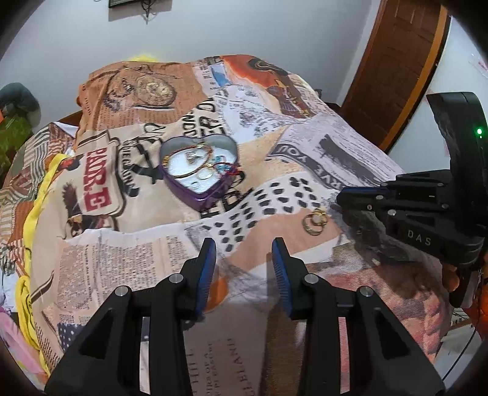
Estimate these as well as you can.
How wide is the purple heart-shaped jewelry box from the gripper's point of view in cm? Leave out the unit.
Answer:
8.6
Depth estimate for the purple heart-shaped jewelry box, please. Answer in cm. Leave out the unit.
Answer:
19.9
